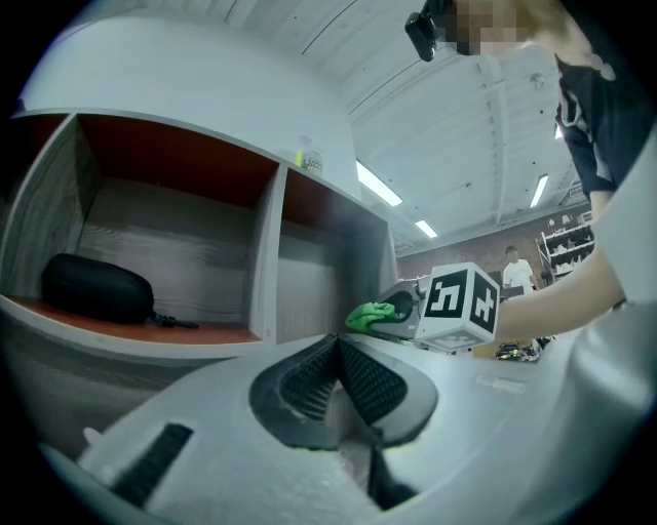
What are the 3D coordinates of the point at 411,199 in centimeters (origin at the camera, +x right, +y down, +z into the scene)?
(157.1, -119.9, 272.0)

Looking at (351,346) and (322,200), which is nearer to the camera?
(351,346)

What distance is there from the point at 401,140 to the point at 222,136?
7.268 feet

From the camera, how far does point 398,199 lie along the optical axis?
82.84 inches

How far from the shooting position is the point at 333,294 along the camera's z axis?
1.166 ft

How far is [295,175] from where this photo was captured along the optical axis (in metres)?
0.20

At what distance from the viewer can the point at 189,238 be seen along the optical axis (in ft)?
0.63

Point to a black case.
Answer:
[94,289]

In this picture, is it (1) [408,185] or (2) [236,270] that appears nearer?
(2) [236,270]

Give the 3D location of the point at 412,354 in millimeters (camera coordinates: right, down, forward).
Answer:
(45, 52, 73)

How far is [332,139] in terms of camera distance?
52.6cm

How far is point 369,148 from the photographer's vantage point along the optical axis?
170.4 cm

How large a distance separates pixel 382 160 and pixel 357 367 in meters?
2.43

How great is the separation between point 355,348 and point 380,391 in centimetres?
2.9

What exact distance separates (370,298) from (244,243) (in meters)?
0.29

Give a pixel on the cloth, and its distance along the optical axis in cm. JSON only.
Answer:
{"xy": [372, 317], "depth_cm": 24.9}

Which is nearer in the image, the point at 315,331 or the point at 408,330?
the point at 408,330

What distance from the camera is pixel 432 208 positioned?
297.8 cm

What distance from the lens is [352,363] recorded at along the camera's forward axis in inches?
3.50
